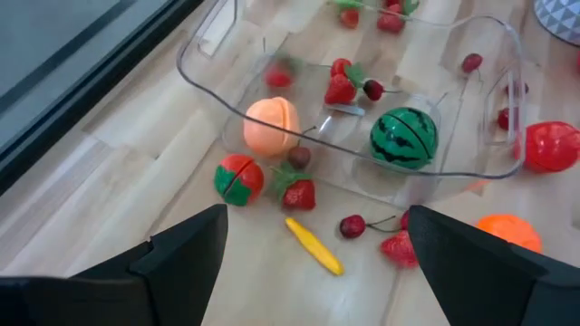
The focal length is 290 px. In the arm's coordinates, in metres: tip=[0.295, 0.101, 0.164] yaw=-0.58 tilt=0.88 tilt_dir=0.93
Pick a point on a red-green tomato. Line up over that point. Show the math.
Red-green tomato: at (237, 177)
Spot straight below the gripper: (291, 284)
Error right in the image ≈ -0.048 m
Error up in the image ≈ 0.079 m
Image right, in the arm's axes = (cos(yaw), sin(yaw)) = (cos(-0.58), sin(-0.58)) = (0.836, -0.548)
Image up, in the arm's axes = (-sin(yaw), cos(yaw)) = (0.548, 0.836)
Move = error right × image right + error up × image up = -0.048 × (0.836, -0.548) + 0.079 × (0.548, 0.836) = (0.003, 0.092) m
Target = tip + move = (0.295, 0.101) + (0.003, 0.092) = (0.298, 0.193) m
Distance to move = √(0.003² + 0.092²) = 0.092 m
Lined up before moving (within 0.02 m)? 0.092 ≥ 0.02, so no
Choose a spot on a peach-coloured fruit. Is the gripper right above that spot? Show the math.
Peach-coloured fruit: at (272, 126)
Spot straight below the gripper: (291, 284)
Error right in the image ≈ -0.021 m
Error up in the image ≈ 0.123 m
Image right, in the arm's axes = (cos(yaw), sin(yaw)) = (cos(-0.58), sin(-0.58)) = (0.836, -0.548)
Image up, in the arm's axes = (-sin(yaw), cos(yaw)) = (0.548, 0.836)
Move = error right × image right + error up × image up = -0.021 × (0.836, -0.548) + 0.123 × (0.548, 0.836) = (0.050, 0.114) m
Target = tip + move = (0.295, 0.101) + (0.050, 0.114) = (0.345, 0.215) m
Distance to move = √(0.050² + 0.114²) = 0.124 m
Lined up (within 0.02 m)? 0.124 ≥ 0.02, so no
